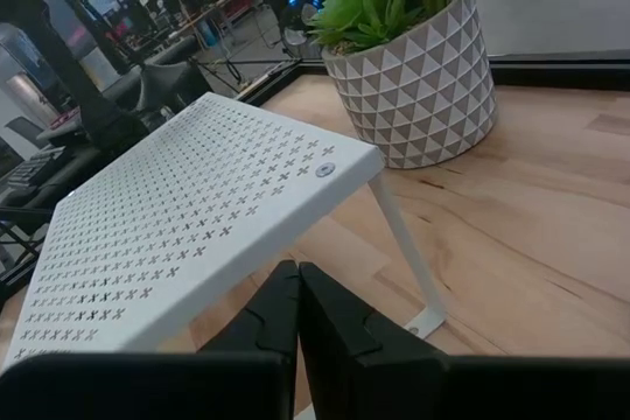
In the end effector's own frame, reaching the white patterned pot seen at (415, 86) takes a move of 11.5 cm right, 4.3 cm up and 23.1 cm forward.
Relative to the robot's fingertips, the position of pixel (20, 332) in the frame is lower.
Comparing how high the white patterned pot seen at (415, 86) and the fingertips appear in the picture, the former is higher.
